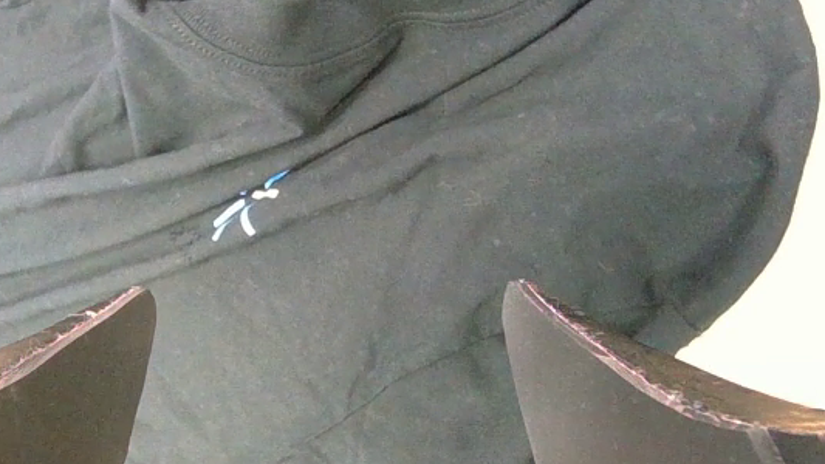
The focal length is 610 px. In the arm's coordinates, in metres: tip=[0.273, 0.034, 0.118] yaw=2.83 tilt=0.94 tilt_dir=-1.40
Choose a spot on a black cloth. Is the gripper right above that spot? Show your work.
Black cloth: pixel (547, 84)
Spot straight below the gripper: (468, 254)
Gap right in the picture ≈ 0.029 m
Gap up in the picture ≈ 0.060 m
Picture right, in the arm's axes = (cos(yaw), sin(yaw)) = (cos(2.83), sin(2.83)) = (-0.952, 0.307)
Picture up, in the arm's axes = (-sin(yaw), cos(yaw)) = (-0.307, -0.952)
Move = gap right · picture right + gap up · picture up = 0.029 · (-0.952, 0.307) + 0.060 · (-0.307, -0.952) = (-0.046, -0.048) m
New position = tip + move = (0.273, 0.034) + (-0.046, -0.048) = (0.227, -0.014) m
Distance to move = √((-0.046)² + (-0.048)²) = 0.066 m
Lined up (within 0.02 m)? 0.066 ≥ 0.02, so no
